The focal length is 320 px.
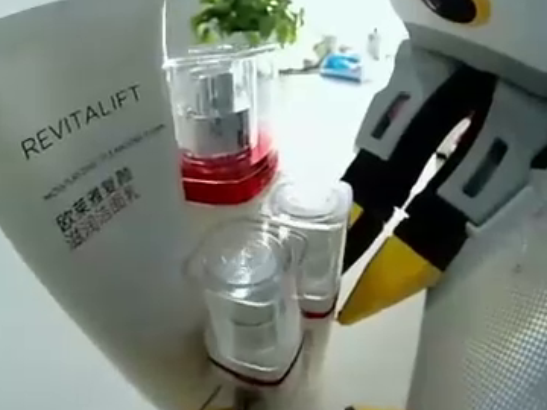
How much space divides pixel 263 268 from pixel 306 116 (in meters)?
0.50

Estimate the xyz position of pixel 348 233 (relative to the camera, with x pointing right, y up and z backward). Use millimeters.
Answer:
(32, -12, -135)

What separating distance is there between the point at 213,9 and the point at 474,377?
3.734ft

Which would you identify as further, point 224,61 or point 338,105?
point 338,105

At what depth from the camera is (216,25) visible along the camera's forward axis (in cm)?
96.8

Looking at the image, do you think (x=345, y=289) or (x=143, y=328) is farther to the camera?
(x=345, y=289)

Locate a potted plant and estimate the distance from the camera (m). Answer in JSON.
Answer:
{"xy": [245, 8], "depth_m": 0.905}

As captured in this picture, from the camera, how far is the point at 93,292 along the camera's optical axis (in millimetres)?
66

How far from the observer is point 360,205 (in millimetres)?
134

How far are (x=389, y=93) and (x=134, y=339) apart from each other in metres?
0.14

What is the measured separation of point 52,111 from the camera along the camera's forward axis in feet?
0.17

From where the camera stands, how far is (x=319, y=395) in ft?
0.51

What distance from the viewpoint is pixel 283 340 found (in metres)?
0.09

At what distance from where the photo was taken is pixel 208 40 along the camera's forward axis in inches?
40.59

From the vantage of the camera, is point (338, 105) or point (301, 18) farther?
point (301, 18)

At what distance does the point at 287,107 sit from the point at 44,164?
0.58 m

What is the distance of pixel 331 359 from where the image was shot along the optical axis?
0.17 metres

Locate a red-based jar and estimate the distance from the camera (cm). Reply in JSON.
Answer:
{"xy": [213, 126], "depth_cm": 9.7}

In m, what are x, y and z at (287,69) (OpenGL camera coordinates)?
(0.039, 0.433, -0.958)

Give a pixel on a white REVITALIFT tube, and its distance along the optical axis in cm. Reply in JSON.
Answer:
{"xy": [85, 187], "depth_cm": 6.1}
